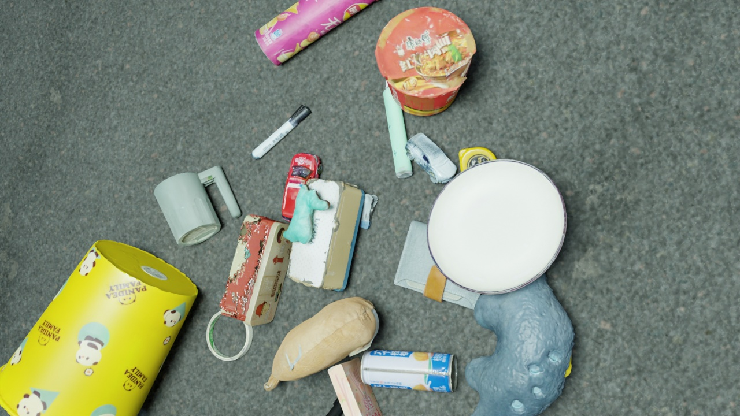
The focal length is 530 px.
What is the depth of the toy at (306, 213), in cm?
80.1
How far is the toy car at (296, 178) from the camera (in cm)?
87.6
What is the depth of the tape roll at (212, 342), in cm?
90.6
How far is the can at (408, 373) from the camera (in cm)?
77.4
